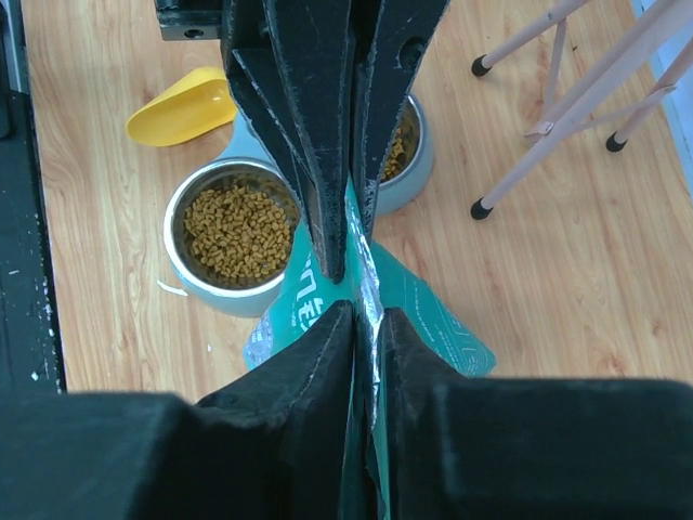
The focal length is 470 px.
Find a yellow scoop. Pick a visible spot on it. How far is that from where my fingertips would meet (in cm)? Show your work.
Where the fingertips would meet: at (366, 313), depth: about 14.9 cm
Yellow scoop: at (193, 107), depth: about 46.9 cm
Forward = object depth - fingertip depth = 46.9 - 14.9 = 32.0 cm
Right of the fingertips: about -18.9 cm
Down from the fingertips: about -17.0 cm
Total distance = sqrt(forward^2 + right^2 + down^2) = sqrt(32.0^2 + (-18.9)^2 + (-17.0)^2) = 40.9 cm
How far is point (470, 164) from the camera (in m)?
0.525
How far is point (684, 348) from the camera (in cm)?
51.8
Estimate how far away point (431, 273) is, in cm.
50.1
